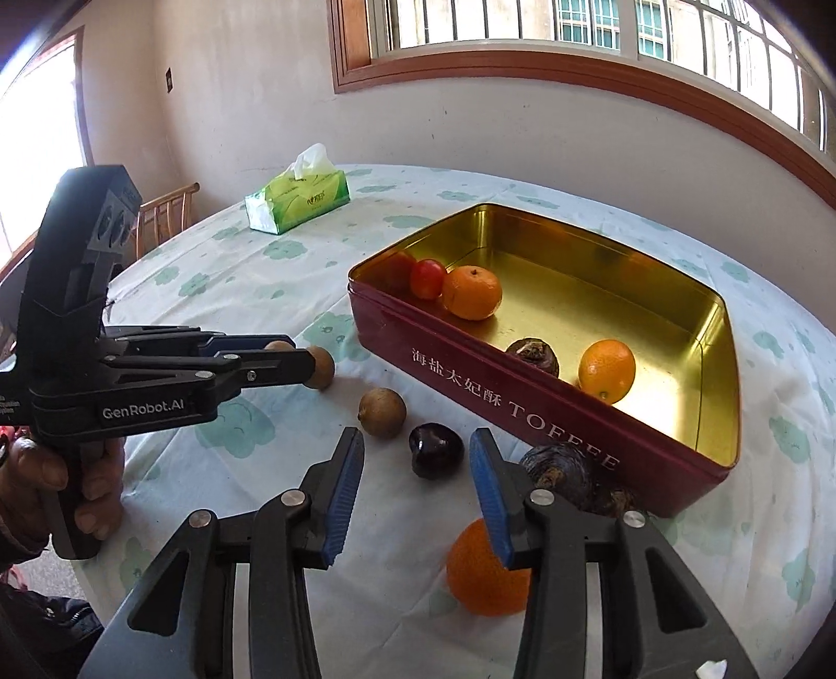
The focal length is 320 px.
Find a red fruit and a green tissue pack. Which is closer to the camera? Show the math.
Red fruit: pixel (428, 274), depth: about 23.2 cm
Green tissue pack: pixel (312, 187), depth: about 39.1 cm
Compare the depths: 23.2 < 39.1
Closer: red fruit
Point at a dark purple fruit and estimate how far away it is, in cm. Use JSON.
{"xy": [437, 446], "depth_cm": 13.9}
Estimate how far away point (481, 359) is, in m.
0.144
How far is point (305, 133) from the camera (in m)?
0.865
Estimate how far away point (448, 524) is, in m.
0.130
